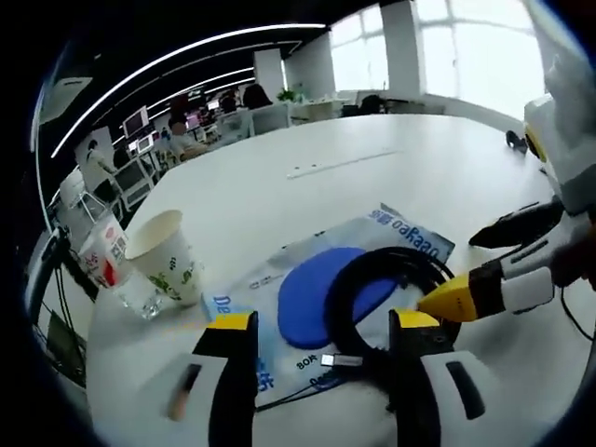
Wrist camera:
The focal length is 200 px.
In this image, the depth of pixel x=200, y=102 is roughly 215.2cm.
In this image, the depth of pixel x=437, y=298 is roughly 11.1cm.
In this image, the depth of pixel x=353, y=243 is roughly 19.2cm.
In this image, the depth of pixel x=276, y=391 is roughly 9.8cm.
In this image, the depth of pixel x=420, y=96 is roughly 201.2cm.
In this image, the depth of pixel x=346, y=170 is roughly 36.0cm.
